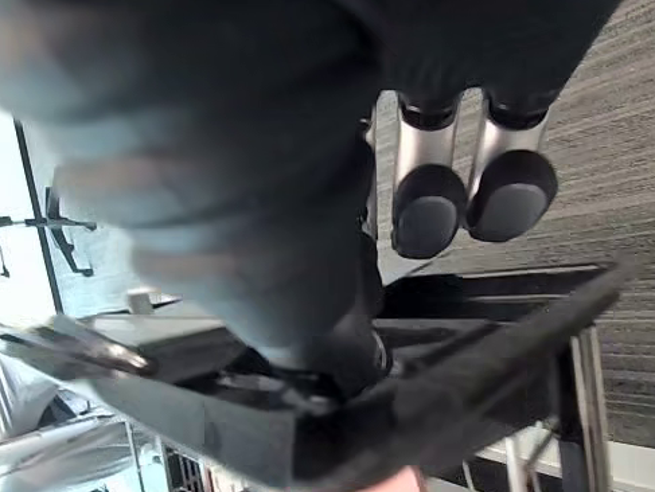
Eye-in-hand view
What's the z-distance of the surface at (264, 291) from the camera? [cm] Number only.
6.1
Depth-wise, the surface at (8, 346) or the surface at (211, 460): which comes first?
surface at (211, 460)
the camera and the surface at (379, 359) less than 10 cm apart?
Yes
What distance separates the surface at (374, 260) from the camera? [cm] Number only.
8.2
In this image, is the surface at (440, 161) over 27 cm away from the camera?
No
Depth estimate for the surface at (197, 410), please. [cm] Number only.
7.6
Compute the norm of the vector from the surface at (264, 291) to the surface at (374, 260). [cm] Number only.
2.8
